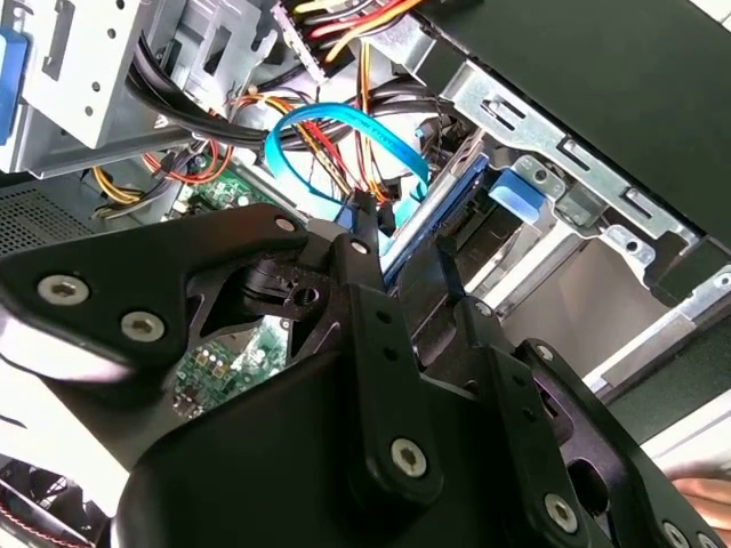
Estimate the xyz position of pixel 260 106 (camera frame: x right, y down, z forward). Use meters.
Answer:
(-0.059, -0.094, 0.256)

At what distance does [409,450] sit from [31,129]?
20.6cm

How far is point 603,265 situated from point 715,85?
14.1 centimetres

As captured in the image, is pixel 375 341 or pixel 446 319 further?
pixel 446 319

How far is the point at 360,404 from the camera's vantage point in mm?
69

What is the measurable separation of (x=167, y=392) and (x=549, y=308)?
0.248 meters

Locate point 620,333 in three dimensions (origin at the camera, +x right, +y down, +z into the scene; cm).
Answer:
(9.2, 2.2, 16.1)

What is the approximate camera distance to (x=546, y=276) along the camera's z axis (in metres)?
0.309

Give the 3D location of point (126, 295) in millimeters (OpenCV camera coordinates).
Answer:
(-38, 4, 71)

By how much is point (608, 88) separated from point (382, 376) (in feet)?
0.311

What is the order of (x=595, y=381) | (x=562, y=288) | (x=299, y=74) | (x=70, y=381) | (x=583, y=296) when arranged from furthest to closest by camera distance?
(x=299, y=74) → (x=562, y=288) → (x=583, y=296) → (x=595, y=381) → (x=70, y=381)

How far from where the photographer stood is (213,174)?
312mm

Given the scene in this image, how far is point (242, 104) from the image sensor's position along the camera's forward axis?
269mm

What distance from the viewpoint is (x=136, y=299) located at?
0.071m

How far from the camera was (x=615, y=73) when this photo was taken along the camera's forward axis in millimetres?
112

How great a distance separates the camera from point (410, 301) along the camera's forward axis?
141 mm

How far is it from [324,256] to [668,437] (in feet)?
1.165

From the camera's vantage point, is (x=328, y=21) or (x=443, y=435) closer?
(x=443, y=435)

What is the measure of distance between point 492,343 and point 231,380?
34.5 cm

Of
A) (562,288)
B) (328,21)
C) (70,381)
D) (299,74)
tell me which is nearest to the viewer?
(70,381)

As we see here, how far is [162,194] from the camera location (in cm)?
34.4

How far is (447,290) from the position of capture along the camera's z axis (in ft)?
0.415

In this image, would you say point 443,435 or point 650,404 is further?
point 650,404
